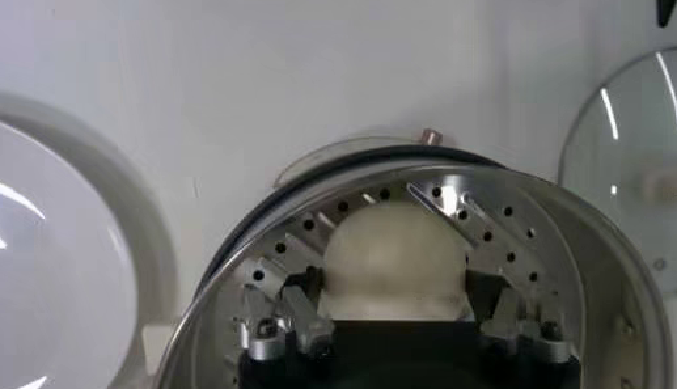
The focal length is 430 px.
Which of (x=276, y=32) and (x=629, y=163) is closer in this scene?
(x=276, y=32)

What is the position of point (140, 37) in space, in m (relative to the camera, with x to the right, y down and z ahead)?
(-0.170, -0.136, 0.380)

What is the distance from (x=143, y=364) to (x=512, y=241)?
374 mm

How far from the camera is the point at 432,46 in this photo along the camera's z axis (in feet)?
1.322

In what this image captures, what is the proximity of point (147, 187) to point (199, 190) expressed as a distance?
0.046m

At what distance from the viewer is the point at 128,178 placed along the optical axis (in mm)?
404

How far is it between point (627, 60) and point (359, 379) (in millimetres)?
464

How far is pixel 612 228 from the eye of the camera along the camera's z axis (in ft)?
0.718

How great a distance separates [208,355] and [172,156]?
0.196 meters

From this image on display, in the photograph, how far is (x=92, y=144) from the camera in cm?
39.5

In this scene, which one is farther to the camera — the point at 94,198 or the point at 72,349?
the point at 72,349

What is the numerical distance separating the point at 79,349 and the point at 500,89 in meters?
0.474

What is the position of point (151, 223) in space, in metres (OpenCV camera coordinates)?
(-0.173, 0.026, 0.414)

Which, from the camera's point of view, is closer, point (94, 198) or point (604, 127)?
point (94, 198)

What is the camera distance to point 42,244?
404 mm

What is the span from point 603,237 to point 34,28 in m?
0.452

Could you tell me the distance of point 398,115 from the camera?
412mm

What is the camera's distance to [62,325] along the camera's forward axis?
0.421 meters

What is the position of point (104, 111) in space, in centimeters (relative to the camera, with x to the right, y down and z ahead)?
(-20.4, -7.3, 39.0)

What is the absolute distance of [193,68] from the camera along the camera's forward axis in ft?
1.277

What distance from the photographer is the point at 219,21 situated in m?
0.383
